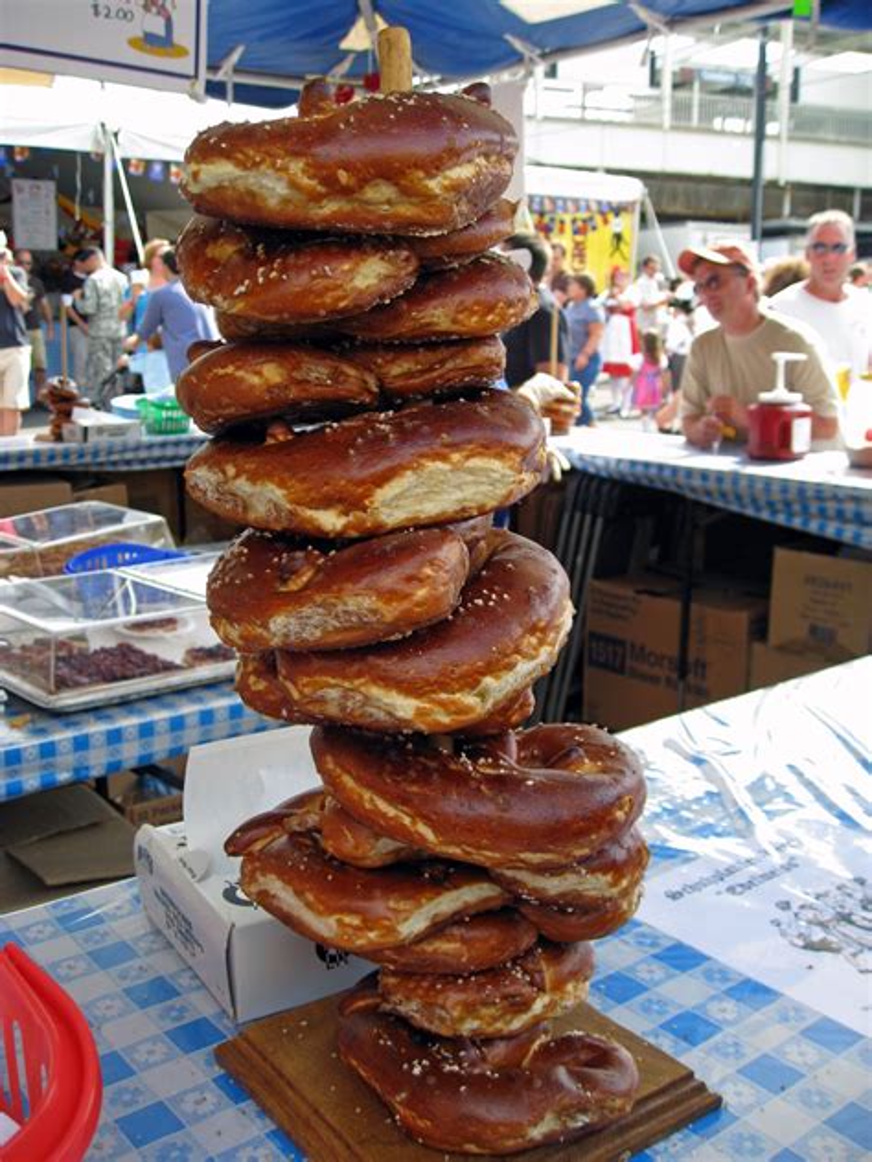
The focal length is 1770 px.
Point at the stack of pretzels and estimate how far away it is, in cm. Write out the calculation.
Location: (407, 605)
Edges: (319, 83), (503, 1150)
Span in the image = √((503 − 319)² + (1150 − 83)²) = 1083 px
True span ≈ 50.4 cm
Depth = focal length × true span ÷ span in the image = 1770 × 50.4 ÷ 1083 = 82.4 cm
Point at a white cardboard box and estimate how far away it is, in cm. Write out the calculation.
Location: (212, 881)
Edges: (216, 745), (256, 1017)
Span in the image = √((256 − 216)² + (1017 − 745)²) = 275 px
True span ≈ 14.4 cm
Depth = focal length × true span ÷ span in the image = 1770 × 14.4 ÷ 275 = 92.7 cm
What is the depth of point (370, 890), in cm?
83.2
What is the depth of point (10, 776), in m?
1.139
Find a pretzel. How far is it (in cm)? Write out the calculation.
Location: (378, 469)
Edges: (190, 491), (543, 447)
Span in the image = √((543 − 190)² + (491 − 447)²) = 356 px
True span ≈ 16.4 cm
Depth = focal length × true span ÷ span in the image = 1770 × 16.4 ÷ 356 = 81.5 cm
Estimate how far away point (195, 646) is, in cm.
126.9
